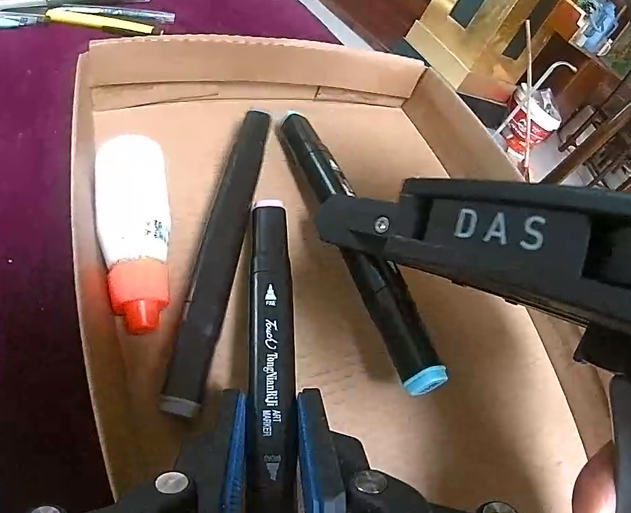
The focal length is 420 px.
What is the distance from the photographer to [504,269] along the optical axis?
67 mm

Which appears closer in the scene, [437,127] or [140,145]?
[140,145]

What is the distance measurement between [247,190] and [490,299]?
0.128m

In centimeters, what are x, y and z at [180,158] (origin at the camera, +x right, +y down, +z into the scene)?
(-5.9, -4.5, 17.8)

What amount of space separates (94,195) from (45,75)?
0.406ft

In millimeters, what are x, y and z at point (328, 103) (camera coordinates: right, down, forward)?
(9, -91, 241)

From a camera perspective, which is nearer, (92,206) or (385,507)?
(385,507)

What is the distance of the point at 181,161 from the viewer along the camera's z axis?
178 millimetres

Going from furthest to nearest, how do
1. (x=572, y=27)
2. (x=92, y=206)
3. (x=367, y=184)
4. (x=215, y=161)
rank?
(x=572, y=27), (x=367, y=184), (x=215, y=161), (x=92, y=206)

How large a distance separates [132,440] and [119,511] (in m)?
0.047

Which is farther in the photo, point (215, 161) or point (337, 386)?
point (215, 161)

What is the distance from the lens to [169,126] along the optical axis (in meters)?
0.188

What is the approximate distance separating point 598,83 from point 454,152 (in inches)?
109.50

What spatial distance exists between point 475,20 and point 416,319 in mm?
1981

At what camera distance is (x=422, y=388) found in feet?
0.420

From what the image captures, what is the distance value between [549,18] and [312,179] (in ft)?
6.817

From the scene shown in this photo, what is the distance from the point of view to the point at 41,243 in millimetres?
138

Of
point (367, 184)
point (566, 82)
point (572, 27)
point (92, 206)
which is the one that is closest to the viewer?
point (92, 206)

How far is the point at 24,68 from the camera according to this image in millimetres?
187

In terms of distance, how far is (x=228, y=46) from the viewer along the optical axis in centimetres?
18.9

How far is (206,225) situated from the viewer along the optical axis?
16.3 centimetres

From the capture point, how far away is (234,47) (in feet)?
0.625

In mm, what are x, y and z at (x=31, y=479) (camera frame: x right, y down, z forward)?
(-86, 67, 94)
